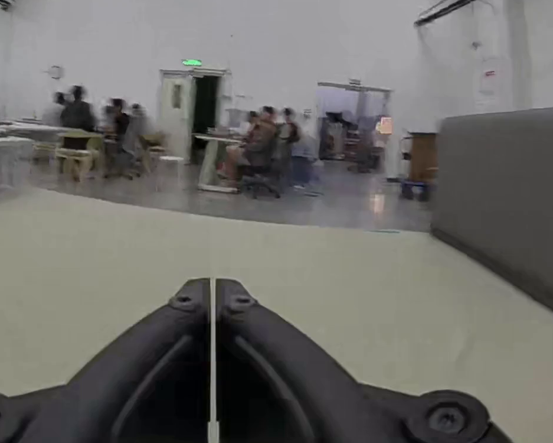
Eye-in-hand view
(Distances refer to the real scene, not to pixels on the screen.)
What distance is there between the spot at <491, 145> and the spot at <408, 380>? A rough figure will do. -> 857 millimeters
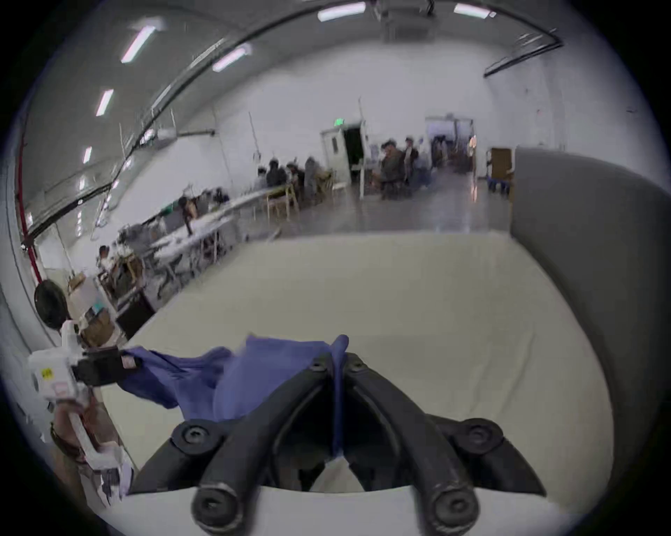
What distance is there between the spot at <386, 169> and the spot at <424, 236>? A rough figure will do. -> 3161 millimeters
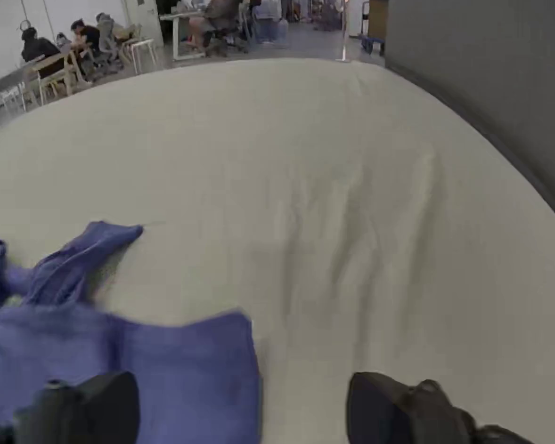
What distance is there between the spot at <235, 191> and the spot at <309, 425>? A rough figure will do. -> 261 millimeters
